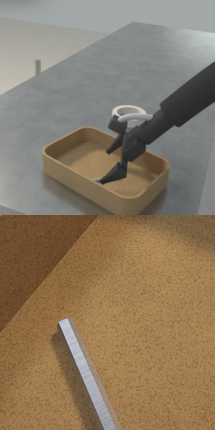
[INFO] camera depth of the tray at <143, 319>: 13 cm
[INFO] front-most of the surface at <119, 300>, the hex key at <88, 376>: the hex key at <88, 376>
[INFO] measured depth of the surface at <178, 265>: 14 cm
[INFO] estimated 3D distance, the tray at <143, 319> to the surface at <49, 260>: 5 cm
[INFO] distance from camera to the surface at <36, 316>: 14 cm
